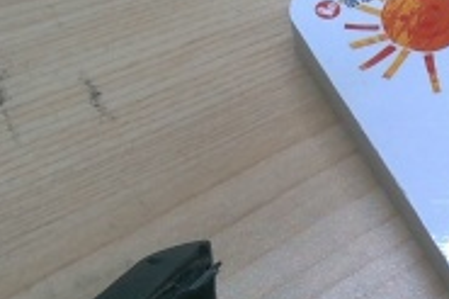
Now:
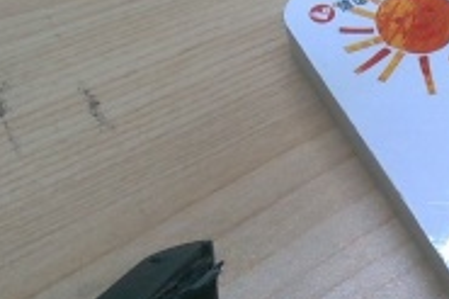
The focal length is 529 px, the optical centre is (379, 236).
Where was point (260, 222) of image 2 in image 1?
[261, 217]
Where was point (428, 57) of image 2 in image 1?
[433, 55]
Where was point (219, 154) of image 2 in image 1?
[221, 148]
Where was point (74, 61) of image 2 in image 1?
[75, 51]
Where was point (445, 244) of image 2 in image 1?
[447, 242]
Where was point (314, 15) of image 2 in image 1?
[319, 11]
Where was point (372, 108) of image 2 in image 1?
[376, 104]
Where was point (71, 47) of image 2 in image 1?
[73, 37]
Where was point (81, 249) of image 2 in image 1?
[79, 240]
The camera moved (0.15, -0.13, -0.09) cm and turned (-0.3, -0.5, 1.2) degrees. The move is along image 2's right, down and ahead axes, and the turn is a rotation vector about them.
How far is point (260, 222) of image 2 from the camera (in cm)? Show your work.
In image 1: (261, 217)
Lens distortion: small
With the camera's turn undone = (261, 217) rotated by (0.3, 0.5, -1.2) degrees = (265, 217)
Shift in x = 265 - 260 = 5 px, too small to triangulate
Depth ≈ 12.7 cm
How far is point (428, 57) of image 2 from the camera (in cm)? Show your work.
In image 1: (433, 55)
Lens distortion: small
With the camera's turn undone = (433, 55) rotated by (0.3, 0.5, -1.2) degrees = (434, 51)
Shift in x = 434 - 428 = 6 px, too small to triangulate
Depth ≈ 13.5 cm
